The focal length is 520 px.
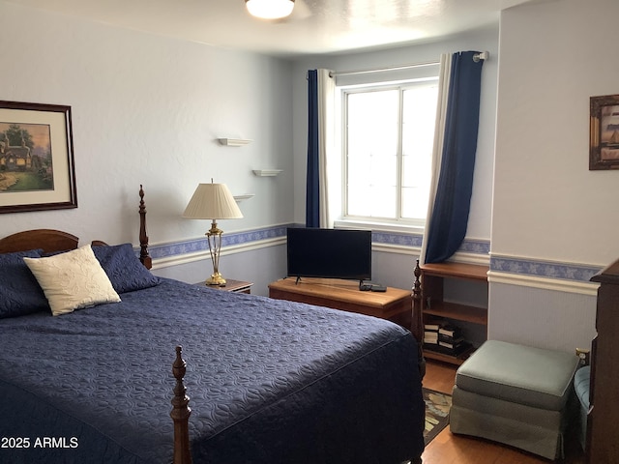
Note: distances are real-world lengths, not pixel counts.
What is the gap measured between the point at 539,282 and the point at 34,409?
278 centimetres

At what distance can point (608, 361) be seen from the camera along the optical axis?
1871mm

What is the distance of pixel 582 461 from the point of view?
8.48ft

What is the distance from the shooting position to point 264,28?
355cm

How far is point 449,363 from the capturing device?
12.5 feet

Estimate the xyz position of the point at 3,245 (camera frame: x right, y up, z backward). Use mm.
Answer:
(-1764, -75, -2969)

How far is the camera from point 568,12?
9.63 ft

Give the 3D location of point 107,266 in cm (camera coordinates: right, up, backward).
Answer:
(-121, -21, -309)

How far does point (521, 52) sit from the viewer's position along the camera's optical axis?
3119 mm

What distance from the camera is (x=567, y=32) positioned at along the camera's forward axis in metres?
2.95

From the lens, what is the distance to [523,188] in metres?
3.20

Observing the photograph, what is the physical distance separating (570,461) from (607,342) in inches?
43.0

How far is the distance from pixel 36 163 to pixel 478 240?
10.1 ft

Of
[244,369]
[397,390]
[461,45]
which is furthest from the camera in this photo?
[461,45]

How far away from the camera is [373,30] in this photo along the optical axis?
3605mm

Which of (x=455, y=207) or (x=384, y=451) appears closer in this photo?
(x=384, y=451)

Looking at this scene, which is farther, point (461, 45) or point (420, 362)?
point (461, 45)

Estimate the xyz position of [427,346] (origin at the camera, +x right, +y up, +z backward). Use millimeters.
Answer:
(894, -864, -3887)

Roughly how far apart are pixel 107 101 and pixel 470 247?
282cm

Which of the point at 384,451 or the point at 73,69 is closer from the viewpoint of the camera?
the point at 384,451

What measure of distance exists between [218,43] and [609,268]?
3212 mm

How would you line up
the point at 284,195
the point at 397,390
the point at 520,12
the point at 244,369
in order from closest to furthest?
1. the point at 244,369
2. the point at 397,390
3. the point at 520,12
4. the point at 284,195

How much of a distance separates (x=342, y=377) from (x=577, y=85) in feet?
7.15
